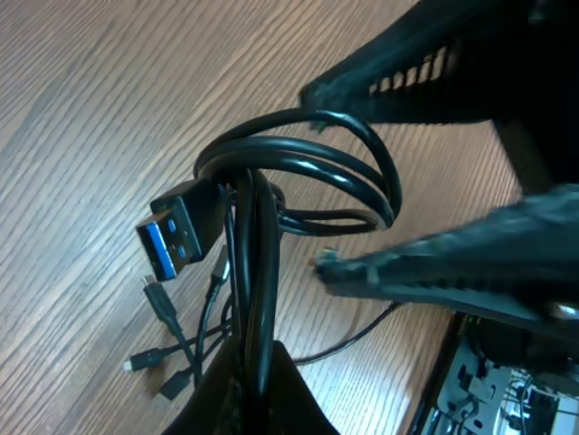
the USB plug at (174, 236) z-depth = 10.1 centimetres.
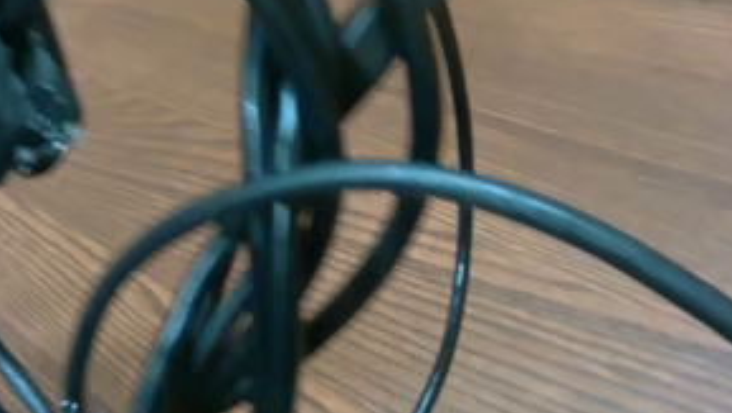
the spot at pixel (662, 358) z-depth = 40.7 centimetres.
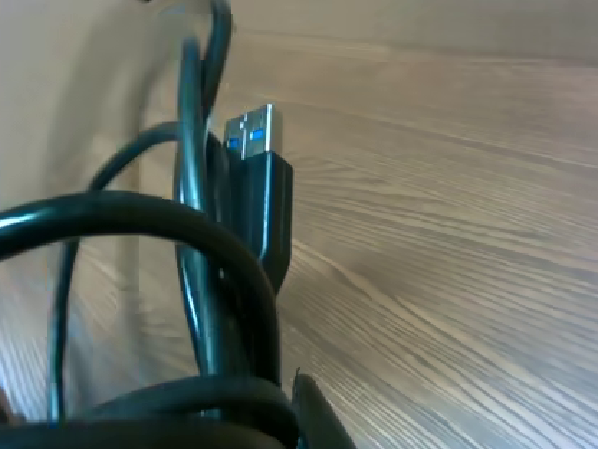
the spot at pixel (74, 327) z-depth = 58.0 centimetres.
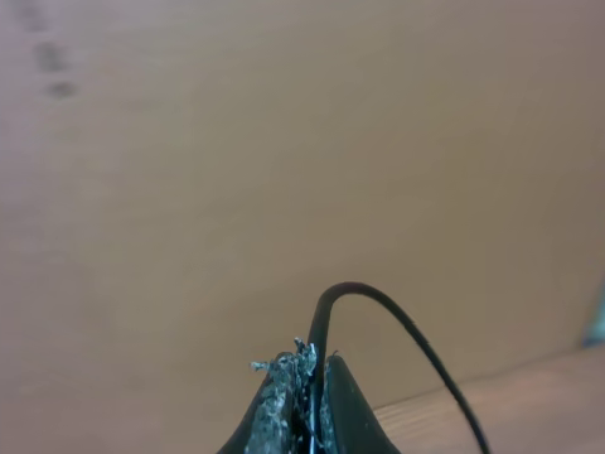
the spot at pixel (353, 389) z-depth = 7.4 centimetres.
